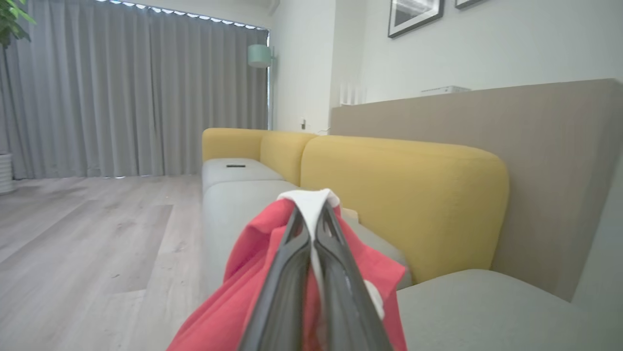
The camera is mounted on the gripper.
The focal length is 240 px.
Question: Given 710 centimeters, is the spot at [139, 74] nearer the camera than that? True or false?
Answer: true

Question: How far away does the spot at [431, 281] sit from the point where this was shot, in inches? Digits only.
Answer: 23.0

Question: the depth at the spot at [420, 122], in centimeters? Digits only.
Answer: 112.9

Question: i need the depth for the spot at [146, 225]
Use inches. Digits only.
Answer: 63.5

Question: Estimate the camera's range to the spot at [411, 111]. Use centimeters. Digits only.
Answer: 117.1

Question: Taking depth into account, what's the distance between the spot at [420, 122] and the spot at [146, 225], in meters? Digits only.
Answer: 1.818

